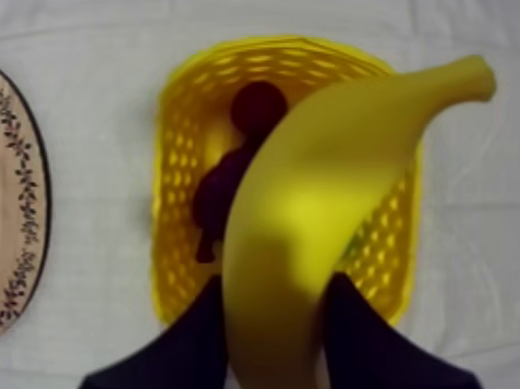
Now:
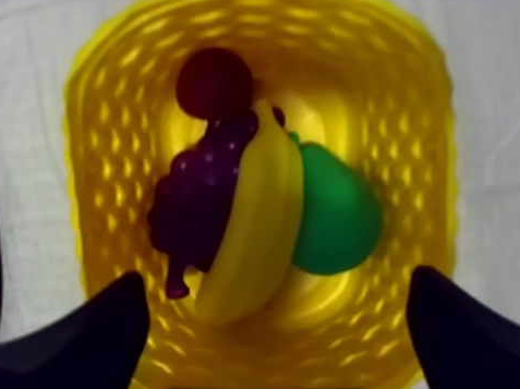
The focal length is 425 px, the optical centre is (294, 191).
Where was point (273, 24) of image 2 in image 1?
[301, 68]
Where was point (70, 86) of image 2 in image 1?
[164, 92]
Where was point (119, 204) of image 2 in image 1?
[176, 186]
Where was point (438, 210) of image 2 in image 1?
[407, 209]
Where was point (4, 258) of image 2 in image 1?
[54, 227]
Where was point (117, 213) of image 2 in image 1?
[174, 193]
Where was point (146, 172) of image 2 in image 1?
[193, 166]
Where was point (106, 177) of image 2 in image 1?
[171, 164]
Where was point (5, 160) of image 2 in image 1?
[67, 145]
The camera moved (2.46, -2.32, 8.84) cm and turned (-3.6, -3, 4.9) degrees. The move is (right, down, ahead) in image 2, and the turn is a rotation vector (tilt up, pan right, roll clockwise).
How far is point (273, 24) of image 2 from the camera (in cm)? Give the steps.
Match in image 1: (301, 68)
Lens distortion: too large to triangulate
Depth by eye ~ 21.1 cm
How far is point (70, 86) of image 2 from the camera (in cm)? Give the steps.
Match in image 1: (164, 92)
Lens distortion: too large to triangulate
Depth by eye ~ 16.6 cm
